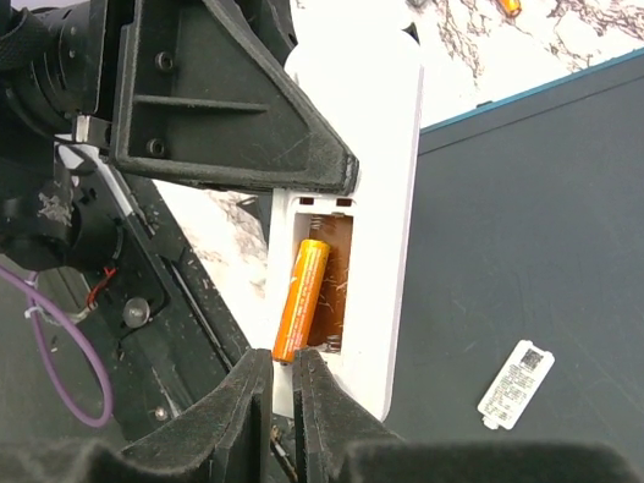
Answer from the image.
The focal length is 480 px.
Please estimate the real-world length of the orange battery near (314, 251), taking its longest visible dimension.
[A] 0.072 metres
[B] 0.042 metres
[B]

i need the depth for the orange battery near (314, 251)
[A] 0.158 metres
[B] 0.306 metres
[A]

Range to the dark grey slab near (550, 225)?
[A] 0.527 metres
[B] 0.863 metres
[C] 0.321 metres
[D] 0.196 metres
[C]

